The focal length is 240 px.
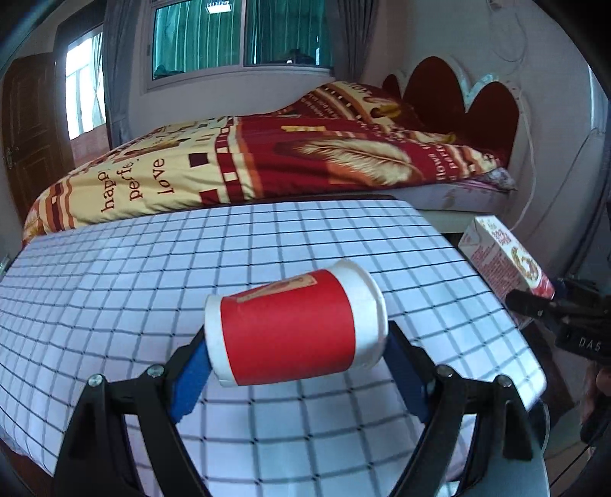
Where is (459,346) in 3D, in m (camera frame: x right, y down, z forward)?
(0.189, 0.101, 0.211)

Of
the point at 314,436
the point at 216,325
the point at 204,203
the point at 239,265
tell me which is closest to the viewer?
the point at 216,325

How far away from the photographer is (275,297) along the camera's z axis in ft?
0.34

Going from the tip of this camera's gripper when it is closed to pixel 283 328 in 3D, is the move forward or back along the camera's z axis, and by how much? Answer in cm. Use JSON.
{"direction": "back", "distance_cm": 3.6}

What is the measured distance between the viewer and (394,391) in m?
0.18

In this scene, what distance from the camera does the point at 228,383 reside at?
0.311ft

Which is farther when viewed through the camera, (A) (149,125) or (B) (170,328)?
(A) (149,125)

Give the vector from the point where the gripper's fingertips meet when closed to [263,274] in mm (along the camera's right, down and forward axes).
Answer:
(-47, -16, 183)

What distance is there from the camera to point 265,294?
106mm

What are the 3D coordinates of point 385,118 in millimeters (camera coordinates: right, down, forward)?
(498, -815, 1095)

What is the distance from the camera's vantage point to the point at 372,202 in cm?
49.4

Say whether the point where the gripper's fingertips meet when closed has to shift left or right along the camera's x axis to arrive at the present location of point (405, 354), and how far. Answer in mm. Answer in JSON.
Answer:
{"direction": "right", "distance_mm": 42}

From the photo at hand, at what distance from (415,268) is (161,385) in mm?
344

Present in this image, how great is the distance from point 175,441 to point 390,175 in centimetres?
62.6

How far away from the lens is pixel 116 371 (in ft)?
0.59

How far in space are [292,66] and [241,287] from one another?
1.96 metres

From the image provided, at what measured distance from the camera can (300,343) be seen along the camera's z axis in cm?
9.3

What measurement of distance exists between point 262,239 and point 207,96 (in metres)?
1.78

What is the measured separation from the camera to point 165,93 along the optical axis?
4.272ft

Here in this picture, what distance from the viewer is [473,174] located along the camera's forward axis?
0.60m

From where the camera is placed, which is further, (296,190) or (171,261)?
(296,190)

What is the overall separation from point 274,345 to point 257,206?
1.341 ft

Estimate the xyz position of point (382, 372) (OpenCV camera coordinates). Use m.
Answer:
(0.083, 0.110, 0.201)

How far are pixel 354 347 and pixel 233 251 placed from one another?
0.29 meters

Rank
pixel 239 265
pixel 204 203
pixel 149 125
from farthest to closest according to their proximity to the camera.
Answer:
pixel 149 125
pixel 204 203
pixel 239 265

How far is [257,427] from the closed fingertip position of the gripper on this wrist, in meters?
0.12

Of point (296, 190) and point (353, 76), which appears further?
point (353, 76)
